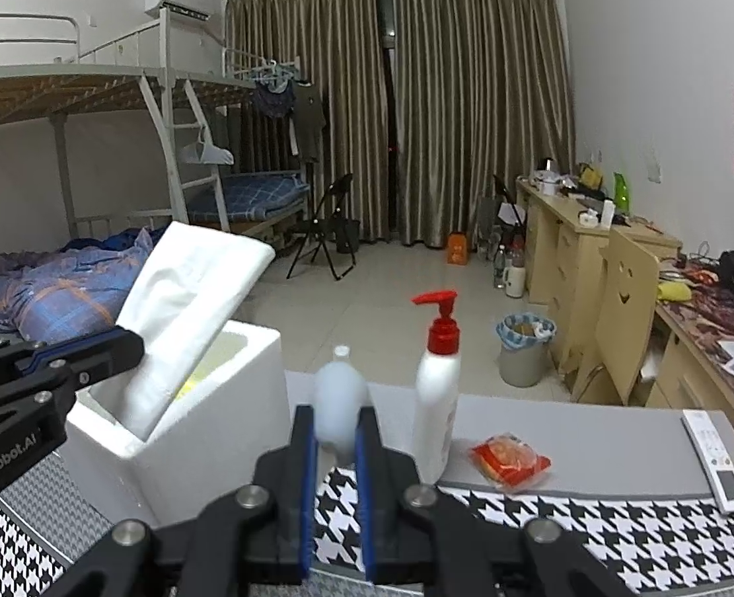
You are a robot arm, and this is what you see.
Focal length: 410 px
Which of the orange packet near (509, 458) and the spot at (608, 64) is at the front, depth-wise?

The orange packet near (509, 458).

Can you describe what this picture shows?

Black robot grippers work over a table with a white foam box, a pump bottle and a small packet, in a dorm-like room with bunk beds, desks and curtains.

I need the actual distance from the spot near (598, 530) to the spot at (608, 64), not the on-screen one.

297.9 centimeters.

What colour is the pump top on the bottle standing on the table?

The pump top is red.

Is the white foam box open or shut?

Open at the top.

